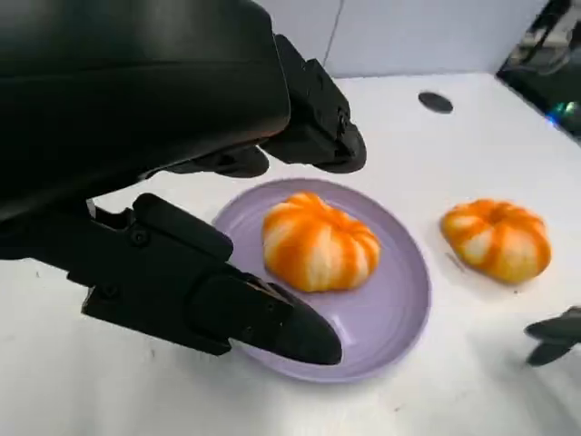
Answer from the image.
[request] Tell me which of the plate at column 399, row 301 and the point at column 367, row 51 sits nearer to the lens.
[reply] the plate at column 399, row 301
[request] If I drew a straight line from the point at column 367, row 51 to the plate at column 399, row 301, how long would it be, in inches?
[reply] 14.2 inches
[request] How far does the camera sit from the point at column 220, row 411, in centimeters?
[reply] 24.7 centimeters
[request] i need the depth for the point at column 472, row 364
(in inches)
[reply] 11.6 inches
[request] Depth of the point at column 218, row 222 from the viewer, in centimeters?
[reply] 31.8 centimeters
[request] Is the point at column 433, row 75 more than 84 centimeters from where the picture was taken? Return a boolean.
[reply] false
